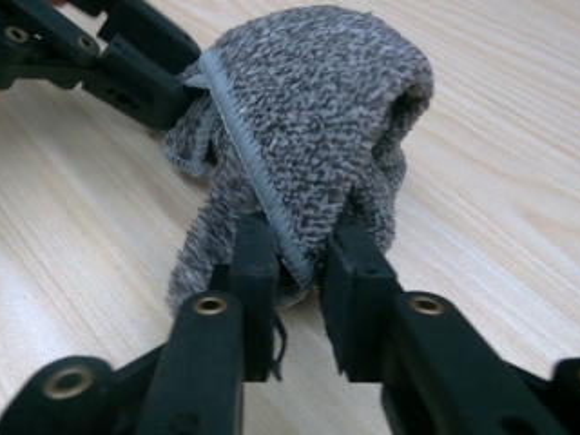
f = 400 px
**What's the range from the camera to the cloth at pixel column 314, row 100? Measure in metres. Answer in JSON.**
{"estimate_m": 0.094}

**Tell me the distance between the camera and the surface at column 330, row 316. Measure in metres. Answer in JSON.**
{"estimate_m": 0.088}

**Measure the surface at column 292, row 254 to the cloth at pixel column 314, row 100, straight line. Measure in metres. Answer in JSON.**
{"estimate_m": 0.037}

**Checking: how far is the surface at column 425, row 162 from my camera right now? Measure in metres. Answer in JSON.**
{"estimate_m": 0.191}

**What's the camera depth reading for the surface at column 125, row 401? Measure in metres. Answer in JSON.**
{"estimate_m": 0.060}

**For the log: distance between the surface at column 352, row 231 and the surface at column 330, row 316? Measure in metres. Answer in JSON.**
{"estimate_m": 0.020}

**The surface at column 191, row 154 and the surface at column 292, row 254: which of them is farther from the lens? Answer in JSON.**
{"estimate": "surface at column 191, row 154"}

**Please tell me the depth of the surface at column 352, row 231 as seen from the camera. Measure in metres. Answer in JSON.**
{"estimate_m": 0.093}

